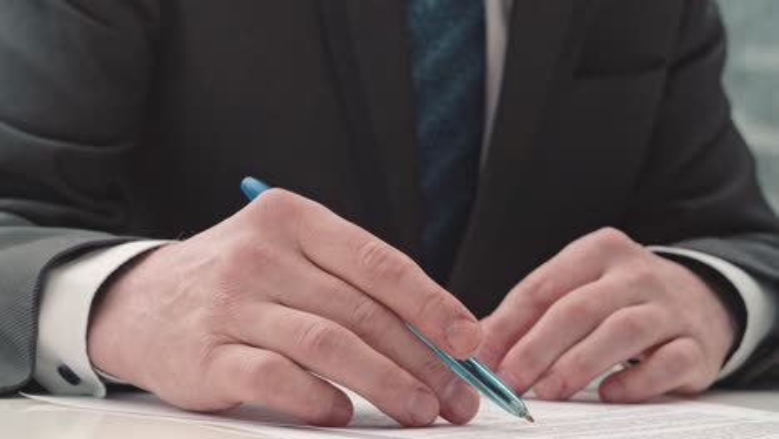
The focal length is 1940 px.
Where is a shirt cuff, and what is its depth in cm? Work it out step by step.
Position in the image: (75, 318)
Opposite edges: (50, 391), (100, 250)
Span in the image = √((100 - 50)² + (391 - 250)²) = 150 px
Real span ≈ 6.1 cm
Distance from the camera = focal length × real span / span in the image = 1940 × 6.1 / 150 = 78.9 cm
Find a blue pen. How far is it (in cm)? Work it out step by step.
Position in the image: (458, 366)
Opposite edges: (245, 180), (531, 419)
Span in the image = √((531 - 245)² + (419 - 180)²) = 373 px
Real span ≈ 13.9 cm
Distance from the camera = focal length × real span / span in the image = 1940 × 13.9 / 373 = 72.3 cm
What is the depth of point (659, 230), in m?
1.094
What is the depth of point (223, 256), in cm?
74.0
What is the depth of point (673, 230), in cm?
108.6
